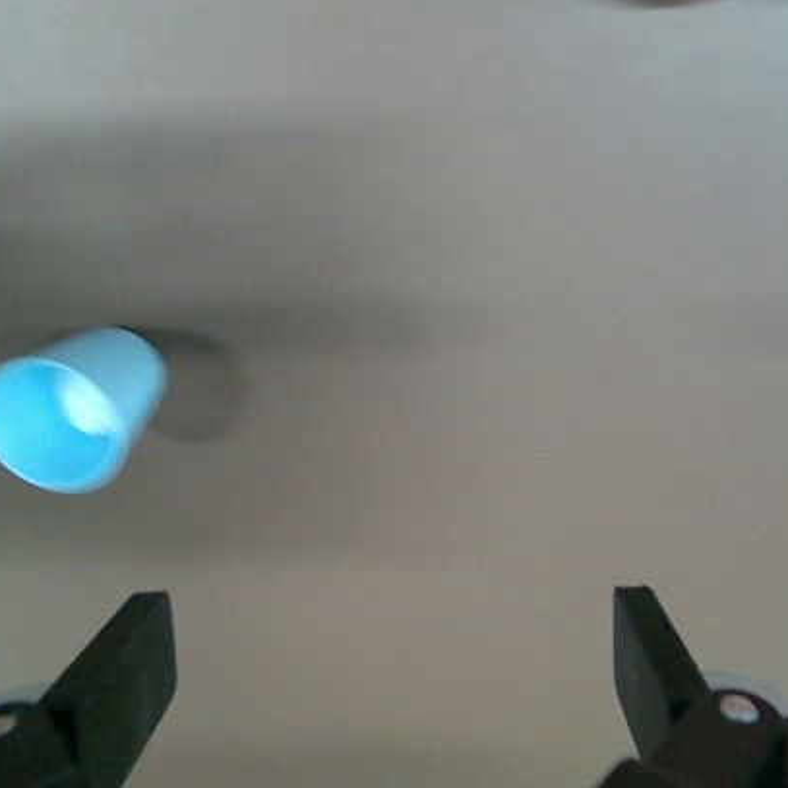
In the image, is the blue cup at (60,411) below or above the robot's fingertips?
above

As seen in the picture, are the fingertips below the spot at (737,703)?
no

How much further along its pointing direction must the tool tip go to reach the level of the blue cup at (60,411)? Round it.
28 centimeters

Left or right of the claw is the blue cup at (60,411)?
left

